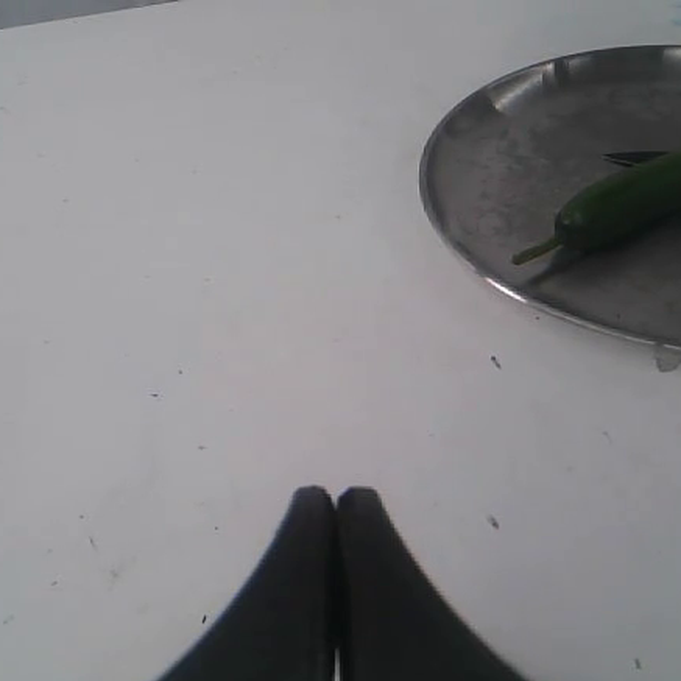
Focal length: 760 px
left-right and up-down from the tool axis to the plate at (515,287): right by 81mm, down by 24mm
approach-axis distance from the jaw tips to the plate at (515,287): 220mm
